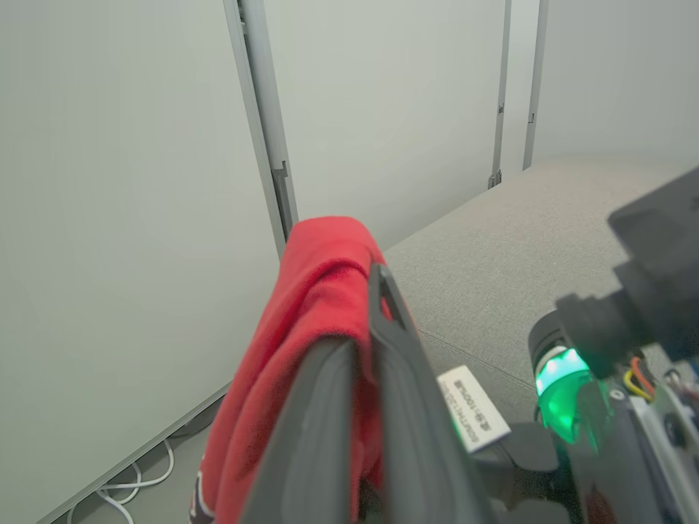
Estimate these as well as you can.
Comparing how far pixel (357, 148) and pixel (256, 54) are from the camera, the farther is pixel (357, 148).
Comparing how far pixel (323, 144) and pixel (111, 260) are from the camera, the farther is pixel (323, 144).
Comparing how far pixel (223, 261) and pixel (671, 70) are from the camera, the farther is pixel (671, 70).
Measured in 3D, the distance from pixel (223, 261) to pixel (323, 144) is 339mm.
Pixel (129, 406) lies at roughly 647mm from the camera.
